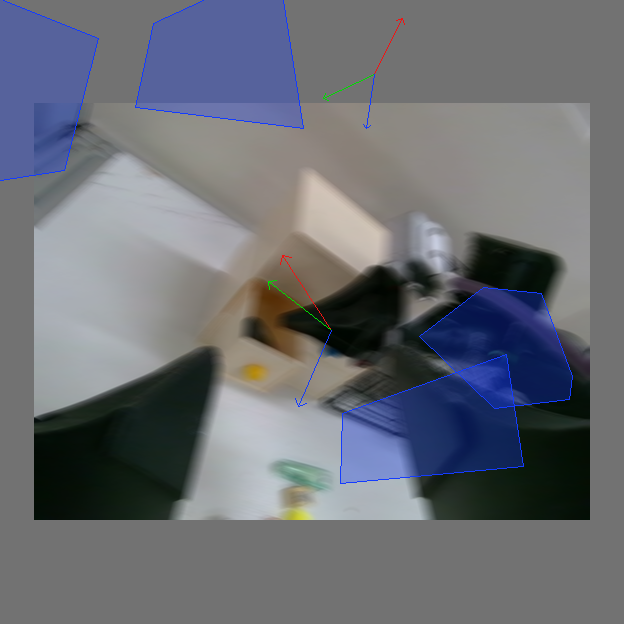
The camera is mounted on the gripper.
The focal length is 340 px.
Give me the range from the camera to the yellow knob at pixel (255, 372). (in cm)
36.8
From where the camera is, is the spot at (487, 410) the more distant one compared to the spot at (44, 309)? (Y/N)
N
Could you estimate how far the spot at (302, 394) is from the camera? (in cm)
56.6
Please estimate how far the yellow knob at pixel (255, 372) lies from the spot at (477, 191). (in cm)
59.1
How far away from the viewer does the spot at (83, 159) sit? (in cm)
56.3
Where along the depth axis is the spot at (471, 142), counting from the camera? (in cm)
61.6
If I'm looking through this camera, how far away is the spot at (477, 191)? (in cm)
67.9
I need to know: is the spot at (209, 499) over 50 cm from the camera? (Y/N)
N
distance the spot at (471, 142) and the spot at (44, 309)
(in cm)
70.9
